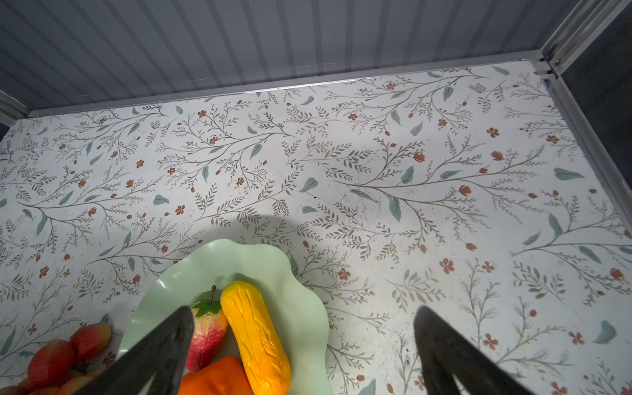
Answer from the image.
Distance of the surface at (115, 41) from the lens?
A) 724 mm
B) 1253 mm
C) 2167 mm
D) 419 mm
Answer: D)
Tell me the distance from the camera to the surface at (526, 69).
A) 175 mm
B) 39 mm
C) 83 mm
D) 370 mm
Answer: D)
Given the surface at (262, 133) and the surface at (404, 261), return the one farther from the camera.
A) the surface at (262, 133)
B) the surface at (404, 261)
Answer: A)
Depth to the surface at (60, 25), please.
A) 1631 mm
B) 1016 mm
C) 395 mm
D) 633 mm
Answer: C)
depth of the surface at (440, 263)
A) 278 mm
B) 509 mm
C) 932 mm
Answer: A)
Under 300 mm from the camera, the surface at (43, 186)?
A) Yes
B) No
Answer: B)
